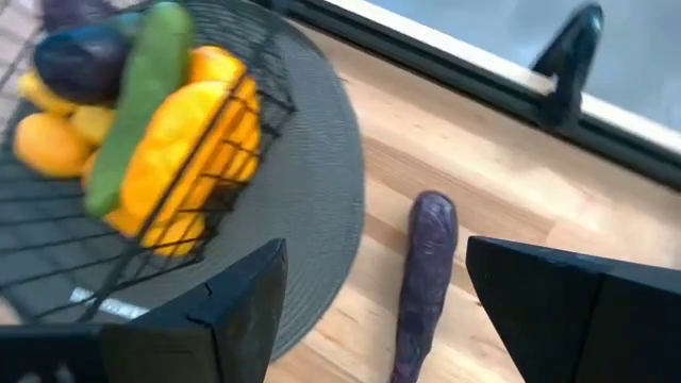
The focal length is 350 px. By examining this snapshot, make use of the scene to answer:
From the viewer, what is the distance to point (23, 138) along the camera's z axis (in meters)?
0.29

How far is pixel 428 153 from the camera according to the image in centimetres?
28.9

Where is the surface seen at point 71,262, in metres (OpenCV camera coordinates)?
(-0.259, 0.065, 0.319)

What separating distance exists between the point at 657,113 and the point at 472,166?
140mm

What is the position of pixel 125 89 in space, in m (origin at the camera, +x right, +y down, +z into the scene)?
(-0.158, -0.073, 0.242)

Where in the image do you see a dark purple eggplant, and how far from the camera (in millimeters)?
(424, 278), 242 millimeters

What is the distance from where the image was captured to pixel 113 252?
315 millimetres

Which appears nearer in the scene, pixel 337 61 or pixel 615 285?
pixel 615 285

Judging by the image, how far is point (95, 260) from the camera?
31.6cm

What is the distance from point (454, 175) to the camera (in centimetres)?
28.4

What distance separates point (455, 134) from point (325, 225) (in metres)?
0.13

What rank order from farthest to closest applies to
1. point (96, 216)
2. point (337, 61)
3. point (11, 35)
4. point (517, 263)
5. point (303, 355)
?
point (11, 35) > point (337, 61) > point (303, 355) > point (96, 216) > point (517, 263)

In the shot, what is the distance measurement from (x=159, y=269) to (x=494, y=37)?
35.4cm

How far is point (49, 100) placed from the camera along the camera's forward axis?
292 millimetres

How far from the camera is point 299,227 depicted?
0.967 feet

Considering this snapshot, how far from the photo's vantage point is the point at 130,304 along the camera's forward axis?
1.002 ft

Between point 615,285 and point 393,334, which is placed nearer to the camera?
point 615,285

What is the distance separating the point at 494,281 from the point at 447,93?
23.7cm
